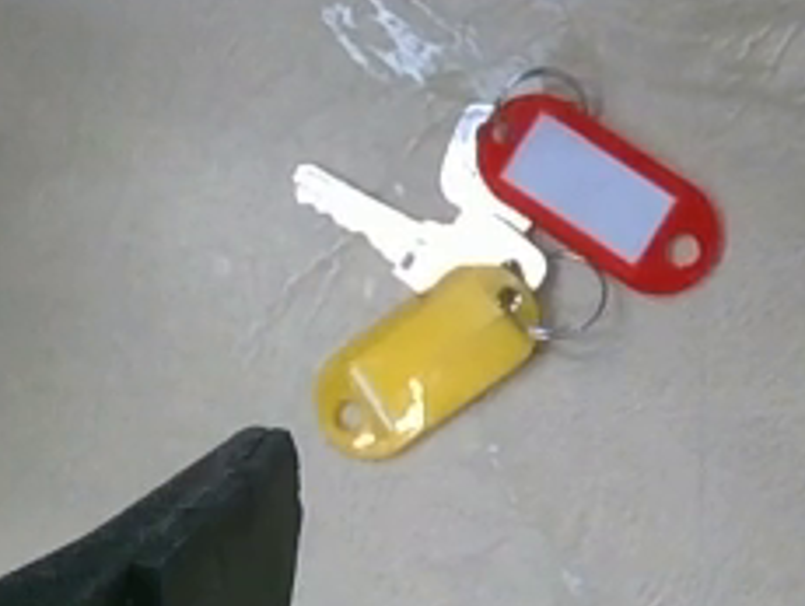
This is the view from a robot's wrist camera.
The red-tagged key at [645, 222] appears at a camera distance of 25.1 cm.
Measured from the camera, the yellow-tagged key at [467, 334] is 25.4 cm away.
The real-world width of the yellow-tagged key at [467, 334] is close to 2.2 cm.
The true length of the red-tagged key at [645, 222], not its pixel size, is 4.9 cm.
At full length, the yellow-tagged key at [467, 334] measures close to 4.9 cm.
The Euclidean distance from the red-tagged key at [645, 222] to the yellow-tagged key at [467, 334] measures 3.9 cm.
